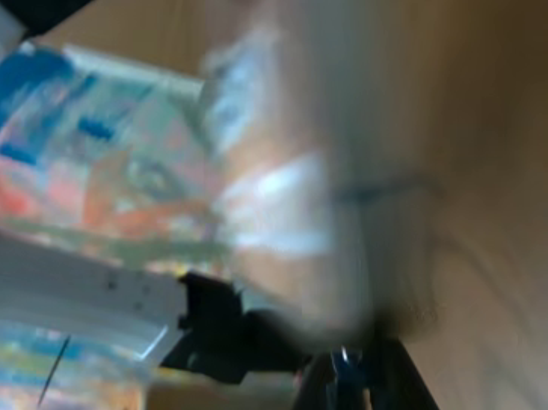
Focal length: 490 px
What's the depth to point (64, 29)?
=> 83.6 cm.
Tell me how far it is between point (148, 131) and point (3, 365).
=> 94.6 cm.
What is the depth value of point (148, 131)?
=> 100.3 cm.
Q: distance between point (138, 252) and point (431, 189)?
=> 96.4 cm.
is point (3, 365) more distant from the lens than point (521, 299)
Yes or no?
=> Yes.
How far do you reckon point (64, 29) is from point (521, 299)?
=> 80.8 cm.
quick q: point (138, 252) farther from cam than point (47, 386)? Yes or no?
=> No.
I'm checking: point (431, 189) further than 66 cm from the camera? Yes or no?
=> No.
